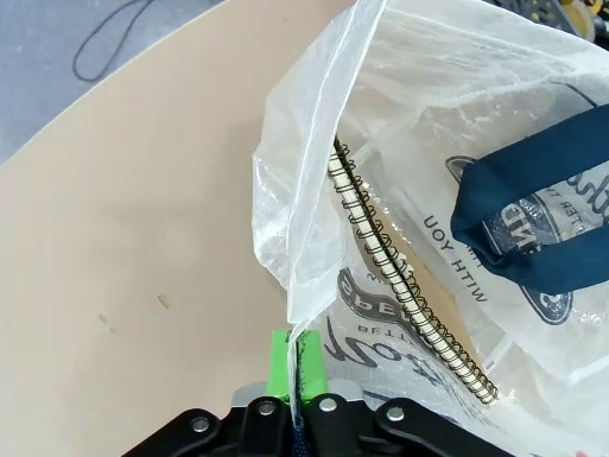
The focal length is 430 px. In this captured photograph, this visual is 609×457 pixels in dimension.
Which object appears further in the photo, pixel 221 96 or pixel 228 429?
pixel 221 96

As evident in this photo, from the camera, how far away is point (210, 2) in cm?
116.3

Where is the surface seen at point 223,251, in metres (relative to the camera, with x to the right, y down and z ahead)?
(-0.066, 0.018, 0.346)

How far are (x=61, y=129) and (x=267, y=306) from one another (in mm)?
237

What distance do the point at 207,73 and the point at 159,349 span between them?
23.6 centimetres

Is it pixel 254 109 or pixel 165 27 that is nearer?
pixel 254 109

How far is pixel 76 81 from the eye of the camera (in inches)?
44.29

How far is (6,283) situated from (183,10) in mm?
1098

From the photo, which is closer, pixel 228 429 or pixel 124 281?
pixel 228 429

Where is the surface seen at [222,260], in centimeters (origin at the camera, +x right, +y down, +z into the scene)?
(-6.7, 2.6, 34.6)

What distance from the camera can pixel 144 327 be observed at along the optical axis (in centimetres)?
34.0

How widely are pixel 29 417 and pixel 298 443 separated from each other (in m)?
0.37

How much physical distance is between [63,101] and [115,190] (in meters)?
1.04

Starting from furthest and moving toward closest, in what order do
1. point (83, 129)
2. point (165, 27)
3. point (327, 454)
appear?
point (165, 27), point (83, 129), point (327, 454)

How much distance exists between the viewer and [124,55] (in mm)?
1139

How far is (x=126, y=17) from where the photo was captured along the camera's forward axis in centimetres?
113.6

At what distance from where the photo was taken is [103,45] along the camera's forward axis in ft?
3.71

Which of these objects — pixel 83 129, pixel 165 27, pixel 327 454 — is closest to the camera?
pixel 327 454

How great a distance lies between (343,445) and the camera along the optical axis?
86mm

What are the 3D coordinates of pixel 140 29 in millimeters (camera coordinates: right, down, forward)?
(-497, -605, 1143)

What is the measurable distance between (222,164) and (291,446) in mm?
275

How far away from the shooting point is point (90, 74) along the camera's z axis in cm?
112.9

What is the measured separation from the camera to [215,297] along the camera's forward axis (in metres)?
0.35
